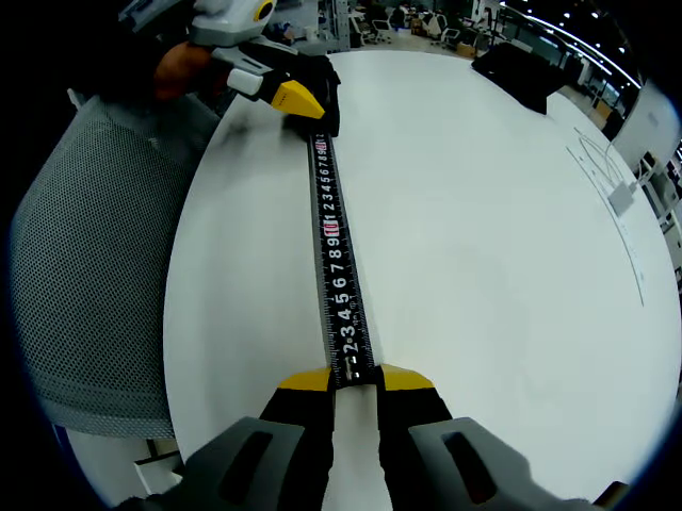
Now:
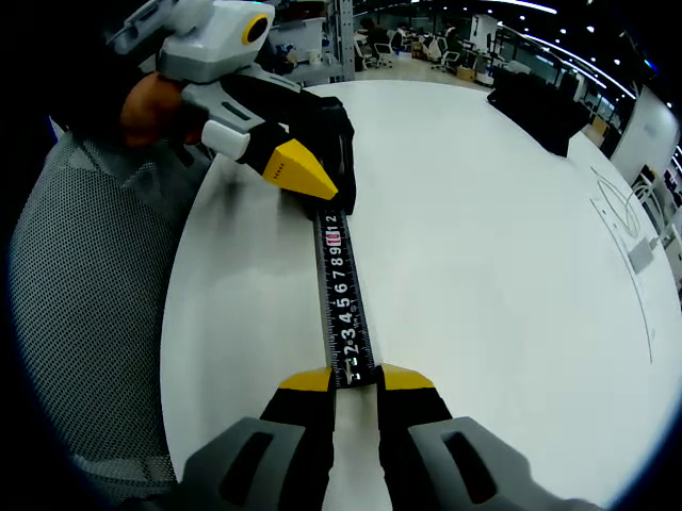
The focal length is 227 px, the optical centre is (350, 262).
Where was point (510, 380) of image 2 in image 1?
[481, 258]
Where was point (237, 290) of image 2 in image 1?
[245, 192]
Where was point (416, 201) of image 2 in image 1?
[392, 130]
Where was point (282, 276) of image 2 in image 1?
[283, 178]
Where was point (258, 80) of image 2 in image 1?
[265, 46]
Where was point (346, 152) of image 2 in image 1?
[331, 91]
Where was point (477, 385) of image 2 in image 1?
[447, 256]
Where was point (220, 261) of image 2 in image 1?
[232, 177]
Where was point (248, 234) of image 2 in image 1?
[256, 157]
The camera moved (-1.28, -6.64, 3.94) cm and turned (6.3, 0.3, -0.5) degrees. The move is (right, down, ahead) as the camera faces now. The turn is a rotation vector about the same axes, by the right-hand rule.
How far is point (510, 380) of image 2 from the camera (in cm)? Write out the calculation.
Same point in image 1: (481, 258)
Lens distortion: too large to triangulate
Estimated depth: about 11.0 cm
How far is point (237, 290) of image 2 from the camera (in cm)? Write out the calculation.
Same point in image 1: (245, 192)
Lens distortion: too large to triangulate
Estimated depth: about 15.6 cm
